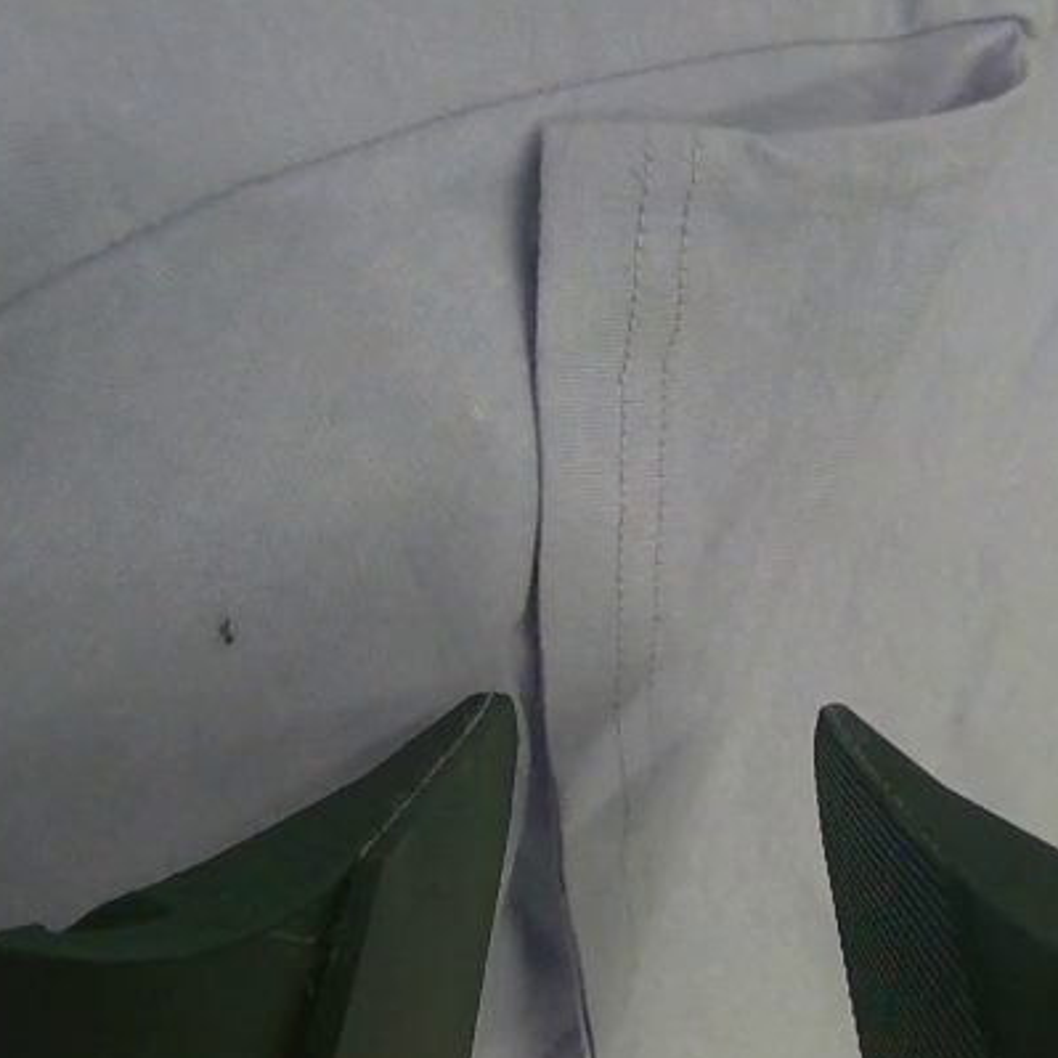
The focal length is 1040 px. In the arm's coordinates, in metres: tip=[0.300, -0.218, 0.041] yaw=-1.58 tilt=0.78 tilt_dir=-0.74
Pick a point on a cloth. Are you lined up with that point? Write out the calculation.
Cloth: at (1000, 353)
Where the gripper would land, going straight down: (591, 677)
Error right in the picture ≈ 0.092 m
Error up in the picture ≈ 0.046 m
Picture right, in the arm's axes = (cos(yaw), sin(yaw)) = (cos(-1.58), sin(-1.58)) = (-0.009, -1.000)
Picture up, in the arm's axes = (-sin(yaw), cos(yaw)) = (1.000, -0.009)
Move = error right · picture right + error up · picture up = 0.092 · (-0.009, -1.000) + 0.046 · (1.000, -0.009) = (0.045, -0.092) m
Target = tip + move = (0.300, -0.218) + (0.045, -0.092) = (0.345, -0.310) m
Distance to move = √(0.045² + (-0.092)²) = 0.102 m
Lined up (within 0.02 m)? 0.102 ≥ 0.02, so no
